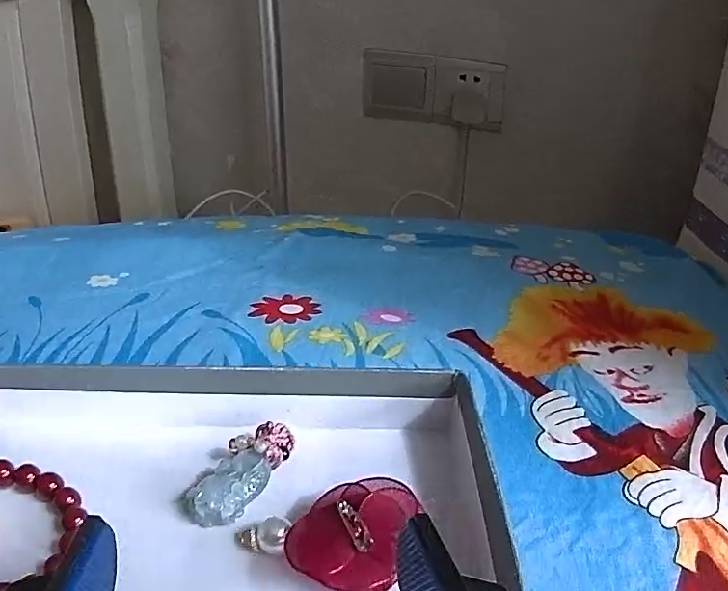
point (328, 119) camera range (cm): 74.7
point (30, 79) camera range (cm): 71.0
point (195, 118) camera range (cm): 76.6
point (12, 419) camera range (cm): 23.2
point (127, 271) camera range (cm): 37.8
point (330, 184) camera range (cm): 78.6
